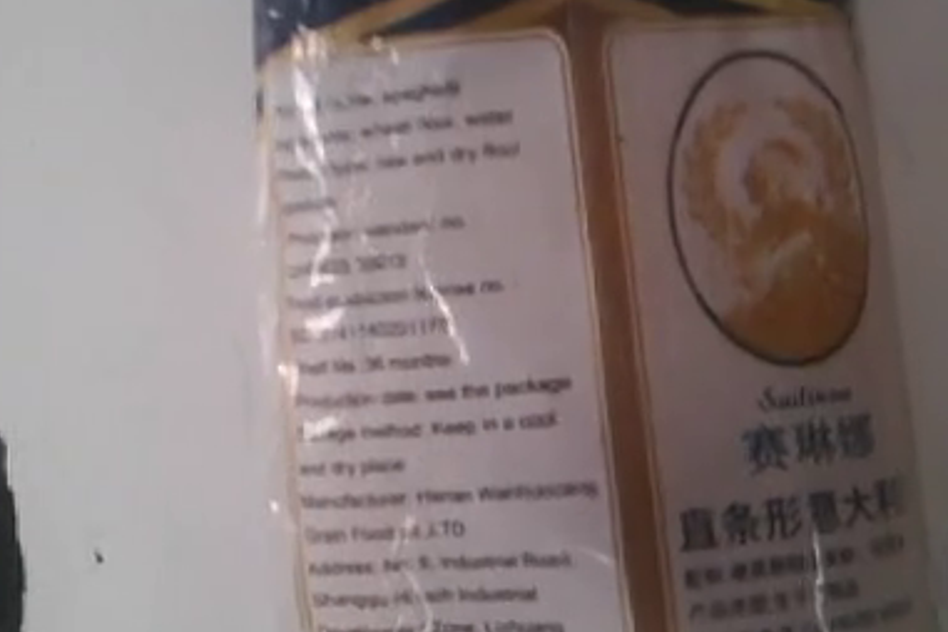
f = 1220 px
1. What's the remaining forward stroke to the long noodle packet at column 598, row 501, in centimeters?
Around 3.4 cm forward.
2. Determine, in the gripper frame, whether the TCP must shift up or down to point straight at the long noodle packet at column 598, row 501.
Move down.
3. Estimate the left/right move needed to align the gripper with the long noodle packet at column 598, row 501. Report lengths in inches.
Roughly 0.6 in right.
